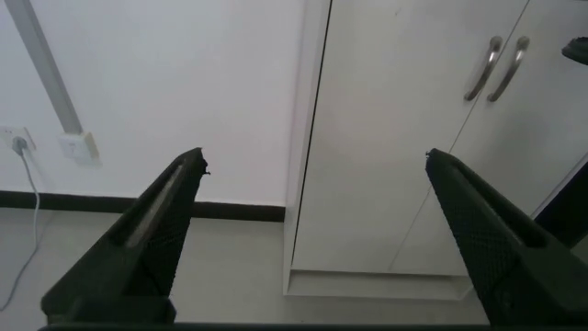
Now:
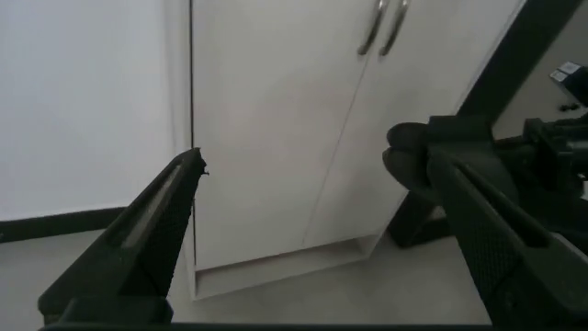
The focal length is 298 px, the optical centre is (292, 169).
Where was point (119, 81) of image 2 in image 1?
[258, 106]
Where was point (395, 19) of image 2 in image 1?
[507, 71]
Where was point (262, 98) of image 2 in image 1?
[368, 133]
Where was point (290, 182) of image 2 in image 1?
[385, 207]
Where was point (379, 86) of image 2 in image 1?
[486, 130]
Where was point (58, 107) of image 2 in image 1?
[214, 123]
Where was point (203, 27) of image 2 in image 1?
[329, 78]
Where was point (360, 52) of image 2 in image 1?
[467, 98]
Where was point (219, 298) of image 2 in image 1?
[306, 299]
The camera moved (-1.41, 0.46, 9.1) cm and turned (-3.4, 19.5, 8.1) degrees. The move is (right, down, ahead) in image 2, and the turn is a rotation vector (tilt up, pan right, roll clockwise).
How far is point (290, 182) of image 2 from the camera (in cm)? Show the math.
In image 1: (385, 207)
Lens distortion: small
Corrected for the turn = (385, 207) rotated by (3.4, -19.5, -8.1) degrees = (284, 182)
Shift in x = 284 - 290 = -6 px, too small to triangulate
Estimated depth ≈ 59.6 cm
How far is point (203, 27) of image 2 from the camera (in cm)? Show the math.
In image 1: (329, 78)
Lens distortion: small
Corrected for the turn = (329, 78) rotated by (3.4, -19.5, -8.1) degrees = (211, 59)
Shift in y = 59 - 27 = 32 px
Pixels from centre = 59 - 169 = -110 px
Depth = (focal length * move down - pixels from centre * move ahead) / shift = (298 * 0.46 - (-110) * 9.1) / 32 = (137.08 - (-1001)) / 32 = 1138.08 / 32 = 35.6 cm
